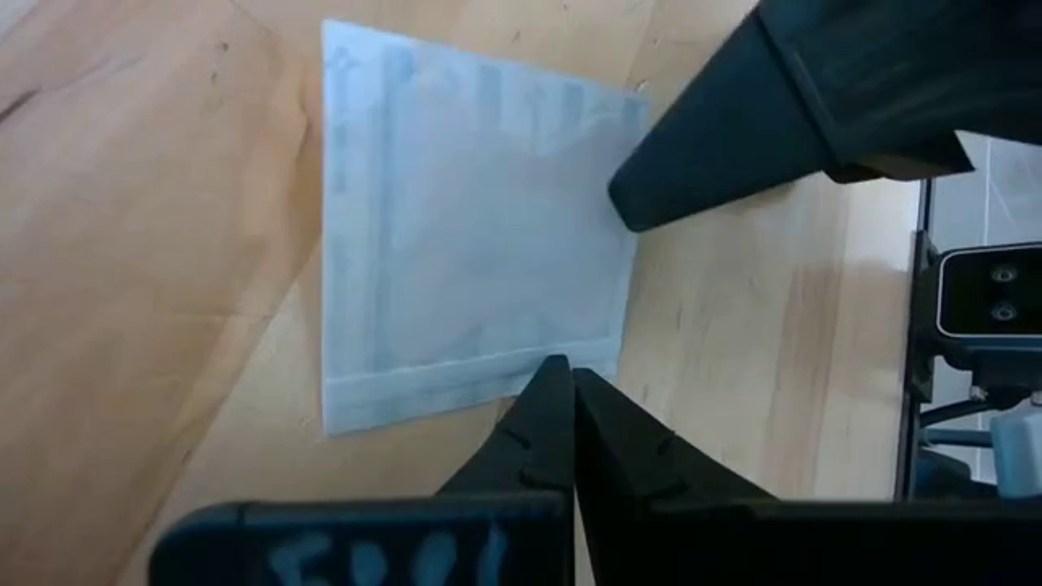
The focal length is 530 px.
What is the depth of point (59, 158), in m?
0.071
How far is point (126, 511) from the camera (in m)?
0.074
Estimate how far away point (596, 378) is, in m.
0.100
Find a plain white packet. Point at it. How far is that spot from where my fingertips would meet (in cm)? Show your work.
Where the fingertips would meet: at (574, 390), depth ≈ 11.0 cm
Plain white packet: at (479, 244), depth ≈ 11.1 cm
Ahead = object depth − fingertip depth = 11.1 − 11.0 = 0.1 cm
Right of the fingertips ≈ -2.0 cm
Down from the fingertips ≈ -3.0 cm
Distance = √(ahead² + right² + down²) = √(0.1² + (-2.0)² + (-3.0)²) = 3.6 cm
